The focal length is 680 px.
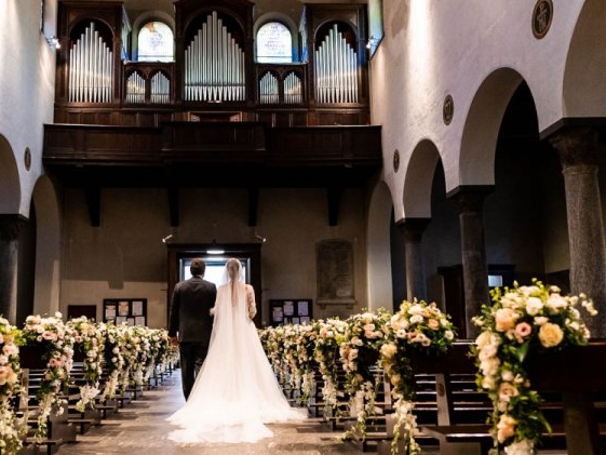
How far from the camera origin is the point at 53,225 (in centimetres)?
1799

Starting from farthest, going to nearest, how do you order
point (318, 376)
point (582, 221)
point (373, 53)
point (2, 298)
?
point (373, 53), point (2, 298), point (318, 376), point (582, 221)

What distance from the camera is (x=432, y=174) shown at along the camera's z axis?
15136 mm

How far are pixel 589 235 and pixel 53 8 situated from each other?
14.2 metres

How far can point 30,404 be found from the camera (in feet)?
26.4

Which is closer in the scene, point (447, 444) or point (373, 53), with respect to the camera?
point (447, 444)

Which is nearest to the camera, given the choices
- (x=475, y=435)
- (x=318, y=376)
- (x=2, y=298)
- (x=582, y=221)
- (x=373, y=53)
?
(x=475, y=435)

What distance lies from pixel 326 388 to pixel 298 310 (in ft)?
37.8

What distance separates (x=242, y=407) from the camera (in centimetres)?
791

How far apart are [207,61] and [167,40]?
8.18 ft

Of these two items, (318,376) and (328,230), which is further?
(328,230)

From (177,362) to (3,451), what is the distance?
15.7 metres

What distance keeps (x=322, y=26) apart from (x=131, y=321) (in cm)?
958

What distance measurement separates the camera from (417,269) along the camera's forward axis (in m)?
15.6

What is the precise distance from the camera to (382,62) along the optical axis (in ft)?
55.5

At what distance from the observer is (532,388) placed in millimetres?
2887

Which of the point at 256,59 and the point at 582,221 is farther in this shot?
the point at 256,59

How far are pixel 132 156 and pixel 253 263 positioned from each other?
461cm

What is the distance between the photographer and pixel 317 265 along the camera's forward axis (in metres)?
19.7

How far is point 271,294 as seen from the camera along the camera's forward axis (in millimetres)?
19332

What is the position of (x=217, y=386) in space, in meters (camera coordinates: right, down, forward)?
(-1.03, 1.91, 8.07)

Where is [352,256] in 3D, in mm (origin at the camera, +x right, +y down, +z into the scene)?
(1416, 849, 19799)

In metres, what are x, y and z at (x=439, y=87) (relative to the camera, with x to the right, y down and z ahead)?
(2.50, -2.60, 12.85)
